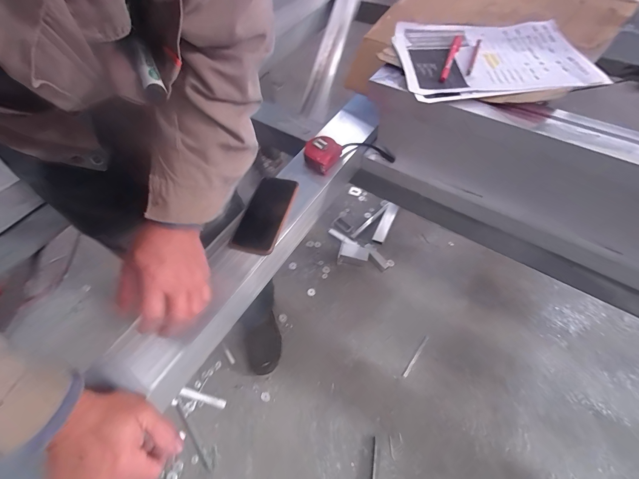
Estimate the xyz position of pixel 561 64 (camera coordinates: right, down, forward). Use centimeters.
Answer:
(40.6, -29.5, 50.2)

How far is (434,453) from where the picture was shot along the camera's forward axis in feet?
2.596

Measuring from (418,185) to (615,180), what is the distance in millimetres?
305

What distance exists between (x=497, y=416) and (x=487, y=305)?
1.091ft

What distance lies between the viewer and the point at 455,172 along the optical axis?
57.5 centimetres

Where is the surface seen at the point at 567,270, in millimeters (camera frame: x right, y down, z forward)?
(490, 62, 588)

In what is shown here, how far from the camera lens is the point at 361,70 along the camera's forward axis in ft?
2.104

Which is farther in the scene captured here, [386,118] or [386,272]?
[386,272]

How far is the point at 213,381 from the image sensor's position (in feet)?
3.065

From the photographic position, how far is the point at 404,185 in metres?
0.664

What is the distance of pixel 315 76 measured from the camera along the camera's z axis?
130.3 centimetres

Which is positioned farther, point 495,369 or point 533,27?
point 495,369

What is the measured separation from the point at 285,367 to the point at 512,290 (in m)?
0.825

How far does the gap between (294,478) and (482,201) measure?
2.725 ft

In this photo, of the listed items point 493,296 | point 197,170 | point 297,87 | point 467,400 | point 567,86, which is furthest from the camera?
point 297,87

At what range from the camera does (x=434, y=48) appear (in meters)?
0.549

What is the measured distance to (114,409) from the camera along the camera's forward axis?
0.355 m

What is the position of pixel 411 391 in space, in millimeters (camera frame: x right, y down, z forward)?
(272, 449, 882)

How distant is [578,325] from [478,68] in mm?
969

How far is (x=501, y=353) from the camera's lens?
0.927m

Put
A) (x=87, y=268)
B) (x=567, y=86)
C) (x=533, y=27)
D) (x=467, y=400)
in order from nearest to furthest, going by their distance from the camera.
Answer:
(x=567, y=86) < (x=533, y=27) < (x=467, y=400) < (x=87, y=268)

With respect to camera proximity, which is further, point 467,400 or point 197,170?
point 467,400

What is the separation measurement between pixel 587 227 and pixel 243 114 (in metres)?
0.579
